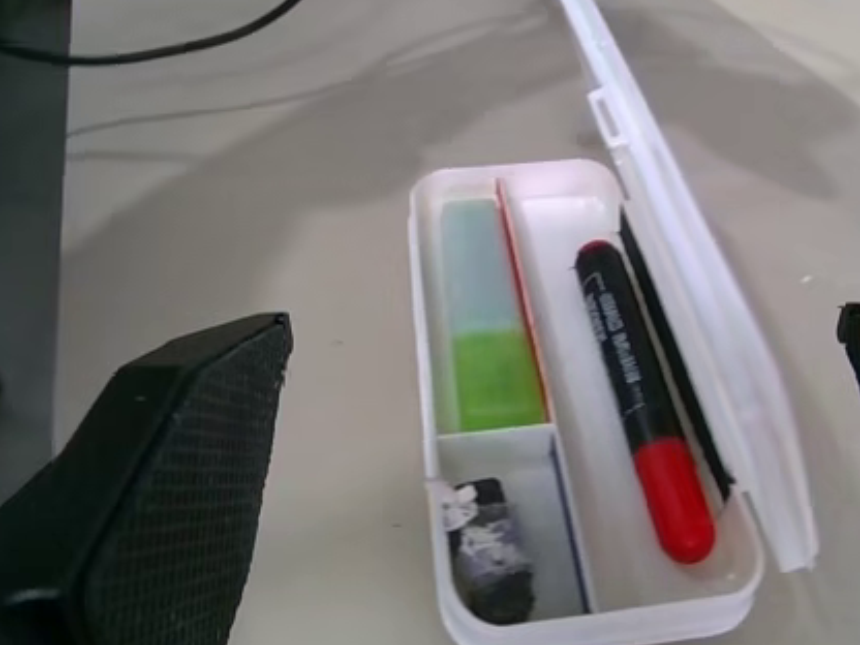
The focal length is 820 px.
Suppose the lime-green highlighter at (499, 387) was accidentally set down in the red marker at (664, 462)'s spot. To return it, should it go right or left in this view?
Left
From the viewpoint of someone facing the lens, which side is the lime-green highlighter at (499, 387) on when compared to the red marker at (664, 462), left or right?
Right
